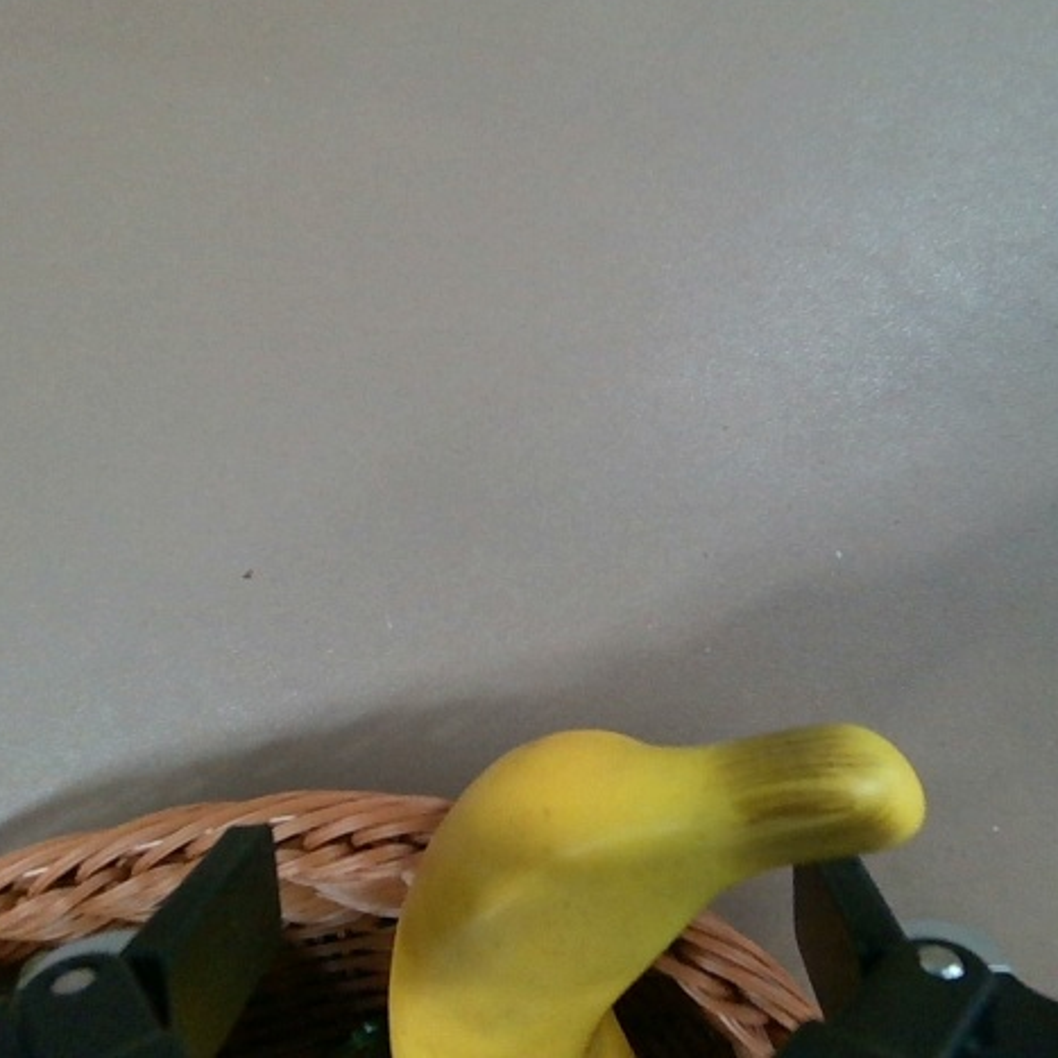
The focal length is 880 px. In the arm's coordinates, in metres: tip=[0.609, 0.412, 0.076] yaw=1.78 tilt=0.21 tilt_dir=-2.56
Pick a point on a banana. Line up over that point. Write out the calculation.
Banana: at (626, 877)
Going straight down, the gripper lands at: (536, 837)
Offset right in the picture ≈ 0.018 m
Offset up in the picture ≈ 0.005 m, ignoring height (the point only appears below the landing spot because of the viewpoint)
Picture right, in the arm's axes = (cos(yaw), sin(yaw)) = (cos(1.78), sin(1.78)) = (-0.208, 0.978)
Picture up, in the arm's axes = (-sin(yaw), cos(yaw)) = (-0.978, -0.208)
Move = offset right · picture right + offset up · picture up = 0.018 · (-0.208, 0.978) + 0.005 · (-0.978, -0.208) = (-0.009, 0.017) m
Goal = tip + move = (0.609, 0.412) + (-0.009, 0.017) = (0.600, 0.429) m
Length of the move = √((-0.009)² + 0.017²) = 0.019 m
Lined up to begin with (within 0.02 m)? 0.019 < 0.02, so yes
